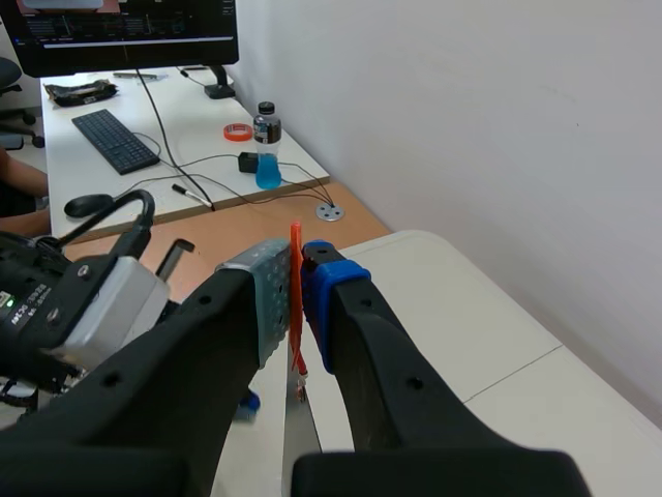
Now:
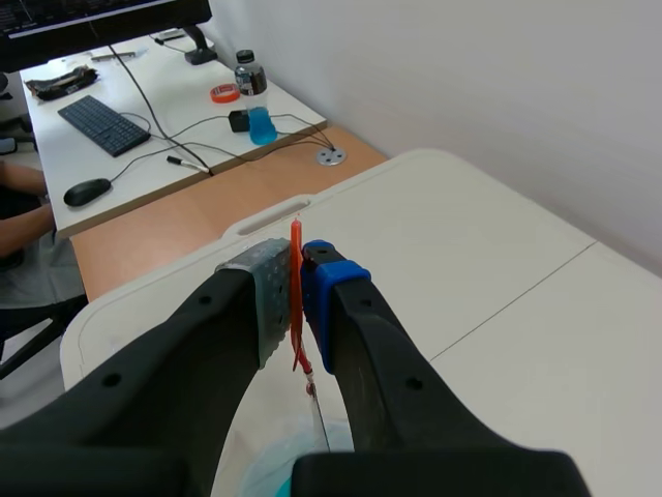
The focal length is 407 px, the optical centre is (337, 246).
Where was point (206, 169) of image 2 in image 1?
[209, 203]
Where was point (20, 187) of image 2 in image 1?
[20, 186]
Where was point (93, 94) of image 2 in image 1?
[110, 109]
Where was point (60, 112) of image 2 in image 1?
[74, 120]
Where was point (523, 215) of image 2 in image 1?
[502, 309]
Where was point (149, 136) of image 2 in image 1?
[158, 160]
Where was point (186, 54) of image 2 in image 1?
[206, 87]
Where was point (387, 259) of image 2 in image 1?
hidden
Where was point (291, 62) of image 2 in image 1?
[305, 117]
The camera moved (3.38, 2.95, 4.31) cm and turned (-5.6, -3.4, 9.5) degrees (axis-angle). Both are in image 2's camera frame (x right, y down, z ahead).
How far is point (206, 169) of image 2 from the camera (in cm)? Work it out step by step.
In image 1: (209, 203)
Lens distortion: small
With the camera's turn undone = (209, 203) rotated by (5.6, 3.4, -9.5) degrees = (225, 183)
Shift in x = 225 − 206 = 19 px
Pixels from centre = 225 − 337 = -112 px
Depth = (focal length × move right − pixels from centre × move ahead) / shift = (407 × 3.38 − (-112) × 4.31) / 19 = (1375.66 − (-482.72)) / 19 = 1858.38 / 19 = 97.8 cm
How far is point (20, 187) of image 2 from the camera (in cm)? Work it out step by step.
In image 1: (20, 186)
Lens distortion: too large to triangulate
Depth by eye ≈ 111.3 cm
